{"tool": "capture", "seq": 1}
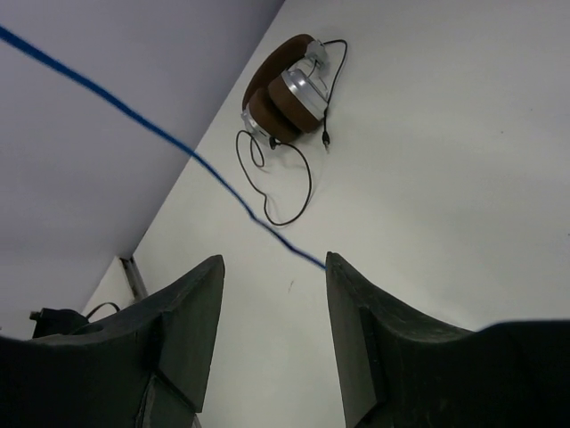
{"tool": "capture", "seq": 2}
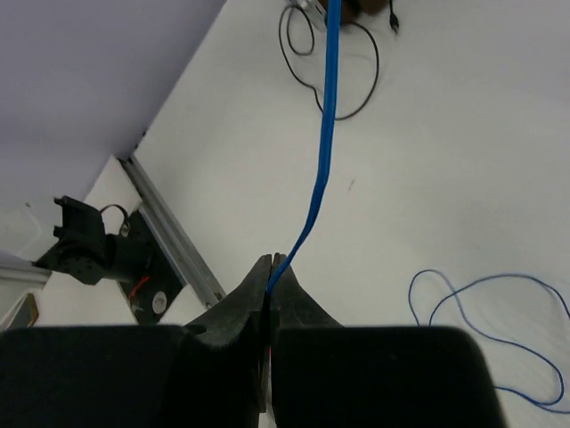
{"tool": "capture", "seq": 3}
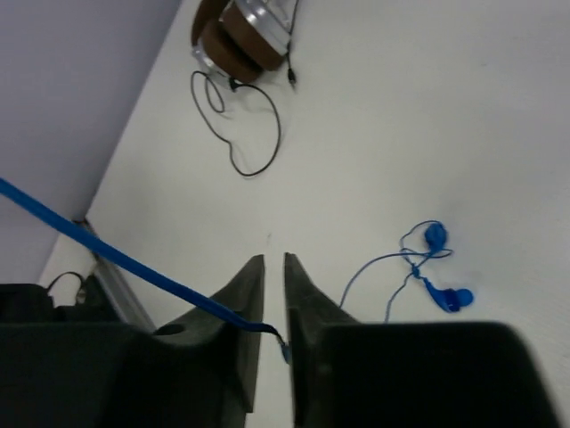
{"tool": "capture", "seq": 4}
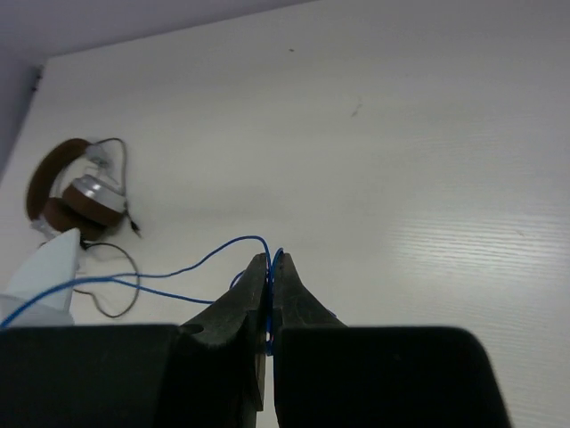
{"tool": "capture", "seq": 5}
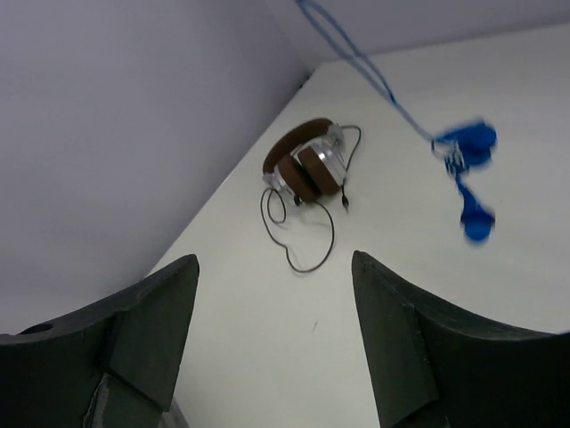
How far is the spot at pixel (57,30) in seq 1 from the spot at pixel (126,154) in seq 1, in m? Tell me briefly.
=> About 0.232 m.
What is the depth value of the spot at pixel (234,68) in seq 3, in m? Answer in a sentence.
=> It's roughly 0.392 m from the lens.
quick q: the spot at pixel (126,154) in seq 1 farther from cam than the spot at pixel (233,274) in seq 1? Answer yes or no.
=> Yes.
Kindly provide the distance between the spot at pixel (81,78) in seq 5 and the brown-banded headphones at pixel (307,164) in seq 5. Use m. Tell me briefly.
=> Close to 0.468 m.
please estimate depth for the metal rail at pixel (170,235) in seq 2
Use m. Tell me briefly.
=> 0.506 m, roughly.
